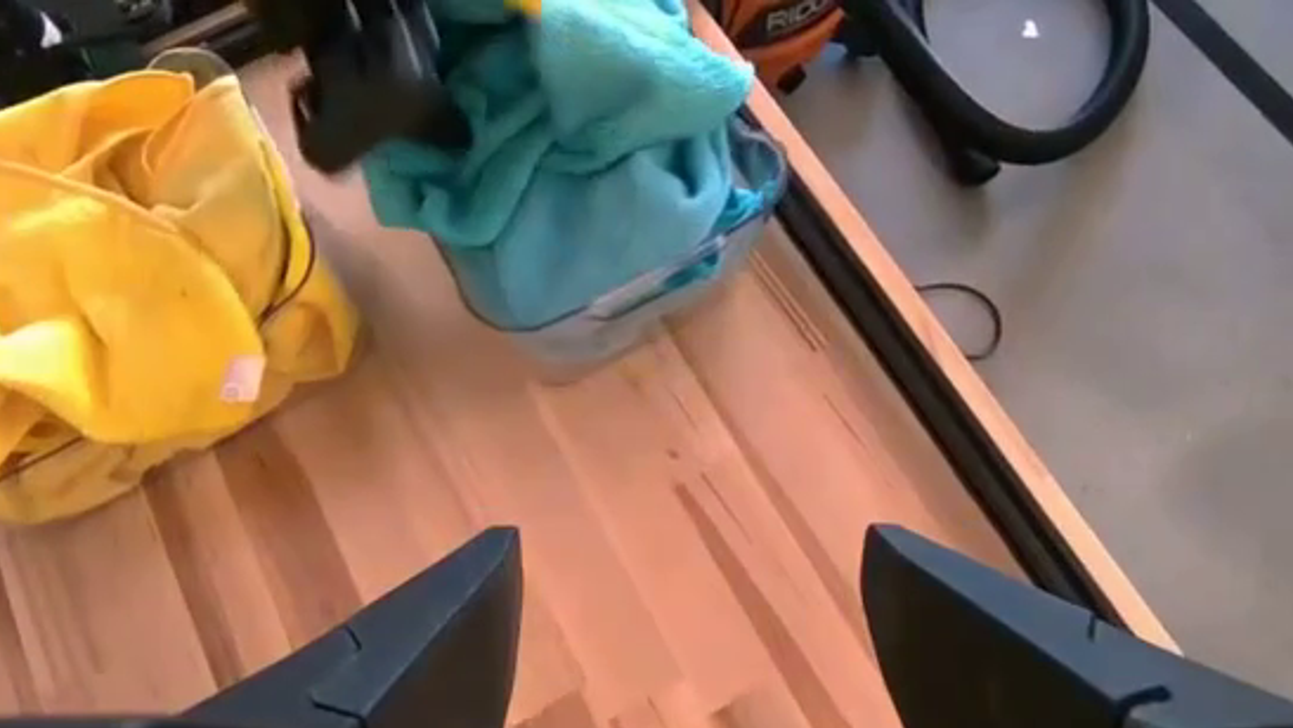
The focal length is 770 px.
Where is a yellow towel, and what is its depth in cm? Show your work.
Pixel: (105, 306)
Endpoints: (20, 104), (135, 484)
Apparent size = sqrt((135 - 20)^2 + (484 - 104)^2) = 397 px
Physical size: about 20.1 cm
Depth = focal length * physical size / apparent size = 770 * 20.1 / 397 = 39.0 cm
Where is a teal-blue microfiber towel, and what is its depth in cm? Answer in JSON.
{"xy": [582, 192], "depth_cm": 36.0}
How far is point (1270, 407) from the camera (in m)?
1.297
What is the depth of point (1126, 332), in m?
1.342
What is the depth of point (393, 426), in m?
0.448
